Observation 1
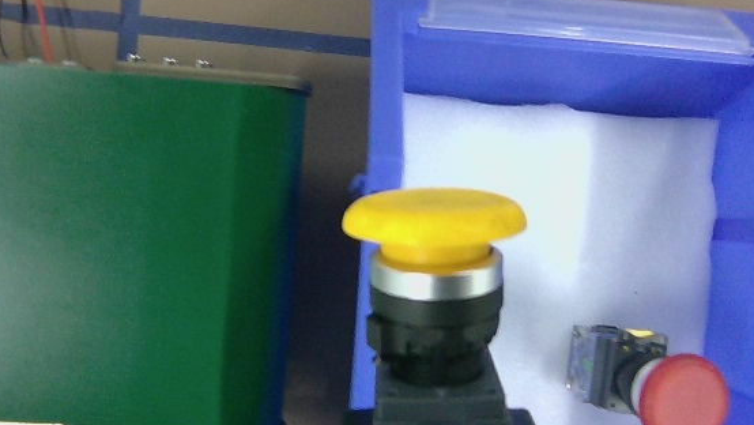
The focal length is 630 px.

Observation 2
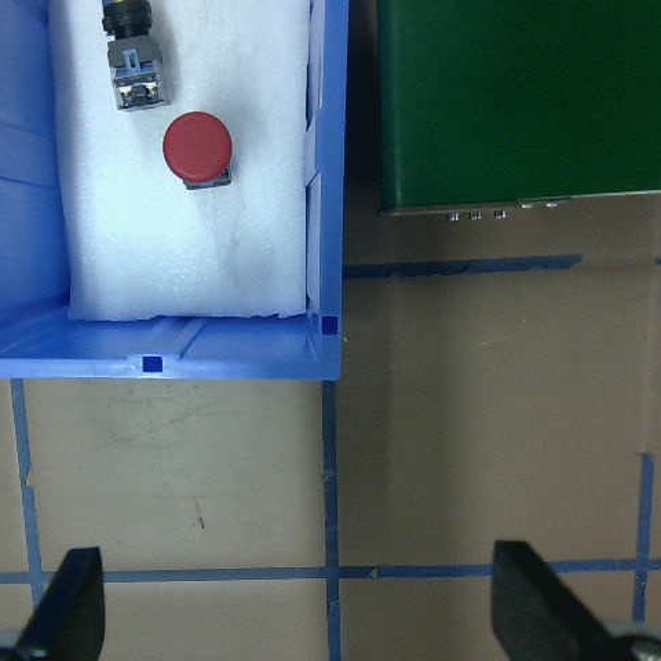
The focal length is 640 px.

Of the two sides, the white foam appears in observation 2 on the left.
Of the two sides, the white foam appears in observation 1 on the right.
